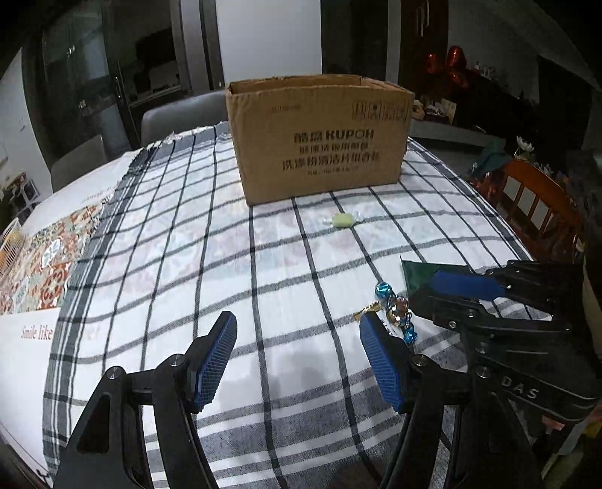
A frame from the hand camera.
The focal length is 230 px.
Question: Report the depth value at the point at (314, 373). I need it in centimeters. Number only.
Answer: 16.6

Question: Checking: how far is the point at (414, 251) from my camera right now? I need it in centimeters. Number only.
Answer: 24.2

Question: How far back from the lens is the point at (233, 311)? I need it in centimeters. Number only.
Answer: 20.4

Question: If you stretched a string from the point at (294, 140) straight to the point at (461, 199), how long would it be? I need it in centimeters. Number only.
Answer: 29.1

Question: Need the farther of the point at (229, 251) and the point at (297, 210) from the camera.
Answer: point at (297, 210)

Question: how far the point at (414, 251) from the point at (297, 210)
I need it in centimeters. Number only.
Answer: 15.4

